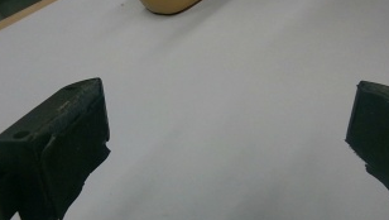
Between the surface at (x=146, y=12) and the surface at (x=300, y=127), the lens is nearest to the surface at (x=300, y=127).
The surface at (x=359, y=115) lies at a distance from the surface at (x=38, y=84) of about 25.8 cm.
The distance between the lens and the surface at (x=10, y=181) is 6.6 cm.
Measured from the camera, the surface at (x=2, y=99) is 24.9 cm away.
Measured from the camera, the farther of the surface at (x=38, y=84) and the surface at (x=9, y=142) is the surface at (x=38, y=84).
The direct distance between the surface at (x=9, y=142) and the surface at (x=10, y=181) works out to 1.0 cm.
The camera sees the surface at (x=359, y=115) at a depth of 8.7 cm.
